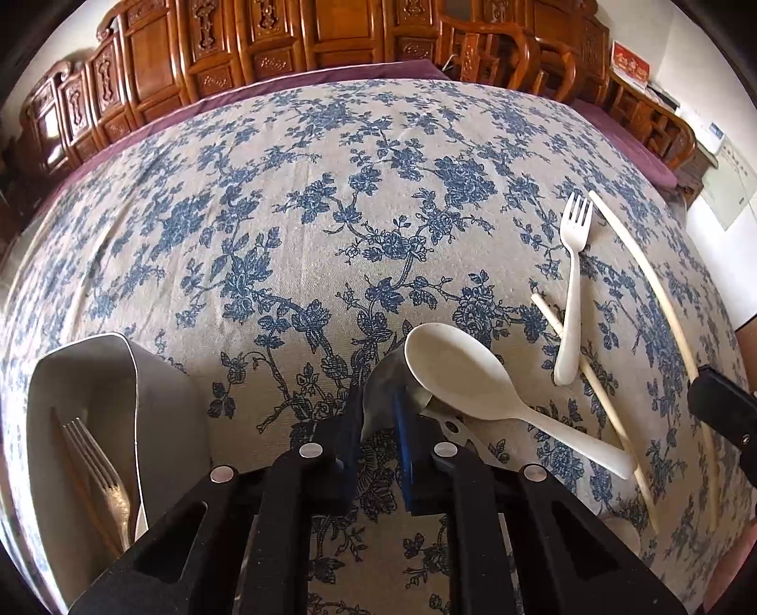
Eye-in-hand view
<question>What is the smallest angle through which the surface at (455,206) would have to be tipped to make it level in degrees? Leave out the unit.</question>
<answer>0</answer>
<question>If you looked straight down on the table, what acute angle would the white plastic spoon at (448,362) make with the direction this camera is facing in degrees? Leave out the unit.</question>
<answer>62</answer>
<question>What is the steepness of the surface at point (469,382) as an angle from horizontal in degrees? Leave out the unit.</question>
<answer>11</answer>
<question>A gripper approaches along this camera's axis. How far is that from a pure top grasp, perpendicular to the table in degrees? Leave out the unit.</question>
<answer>29</answer>
